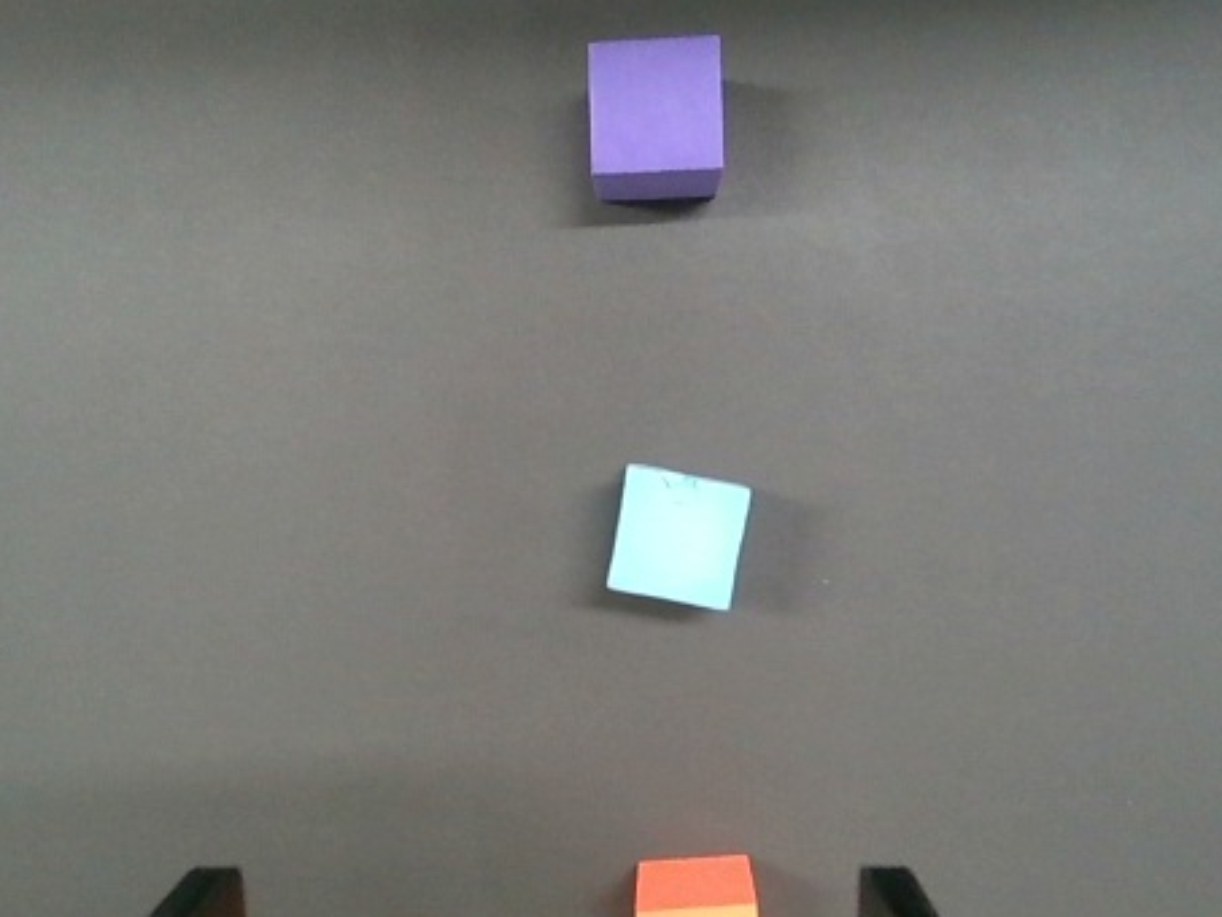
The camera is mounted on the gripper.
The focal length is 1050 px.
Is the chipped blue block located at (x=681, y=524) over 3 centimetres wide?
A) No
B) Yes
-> B
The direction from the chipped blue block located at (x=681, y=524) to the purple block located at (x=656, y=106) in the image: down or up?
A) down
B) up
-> B
